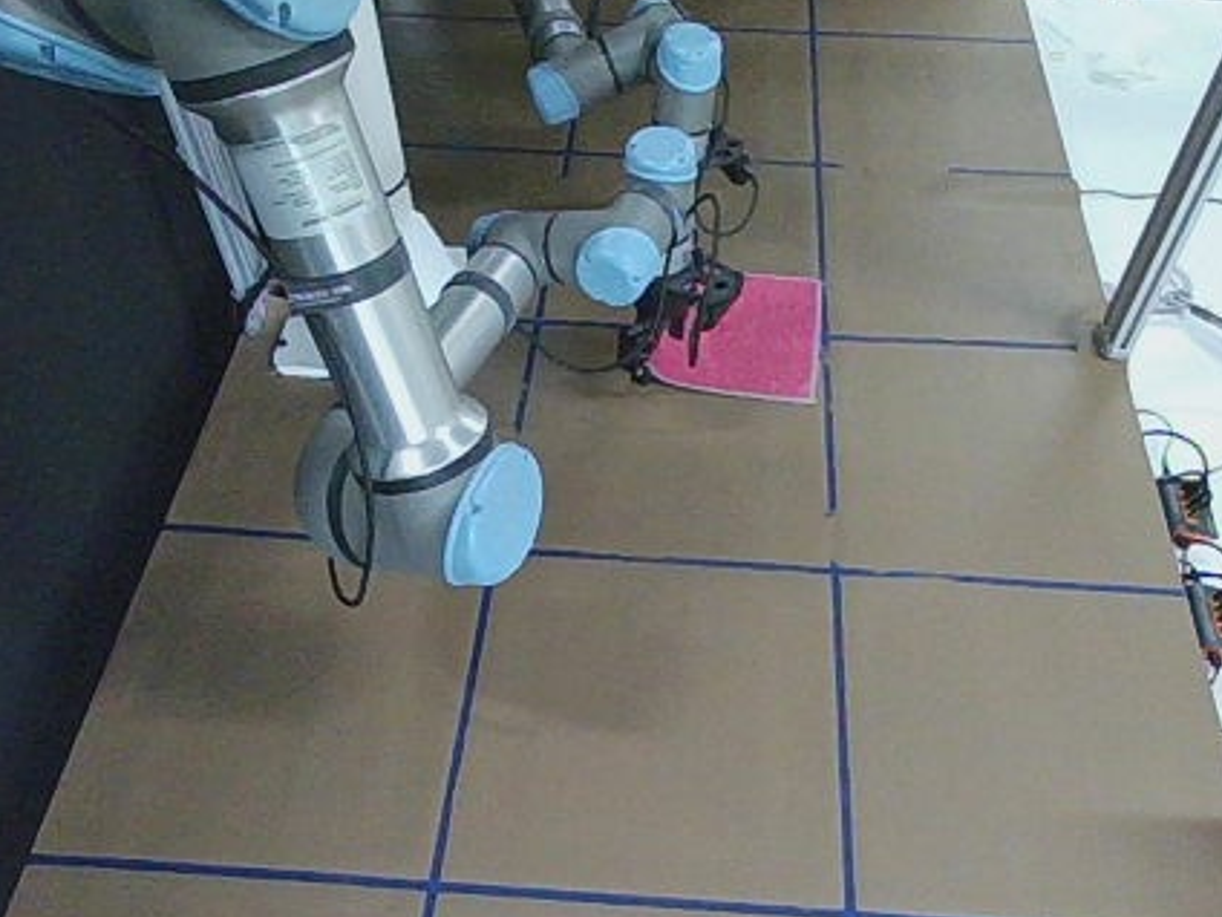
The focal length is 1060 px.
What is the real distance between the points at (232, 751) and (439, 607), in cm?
26.7
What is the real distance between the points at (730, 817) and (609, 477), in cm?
46.5
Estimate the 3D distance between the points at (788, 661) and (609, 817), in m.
0.267
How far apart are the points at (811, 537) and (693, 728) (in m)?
0.295
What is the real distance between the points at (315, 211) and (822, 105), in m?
1.353
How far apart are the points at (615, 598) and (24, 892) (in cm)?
66.1
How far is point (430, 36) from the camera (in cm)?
190.8
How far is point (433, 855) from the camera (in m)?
1.037
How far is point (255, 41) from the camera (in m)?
0.605
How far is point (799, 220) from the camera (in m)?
1.613
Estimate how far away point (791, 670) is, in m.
1.161
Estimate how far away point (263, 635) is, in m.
1.187
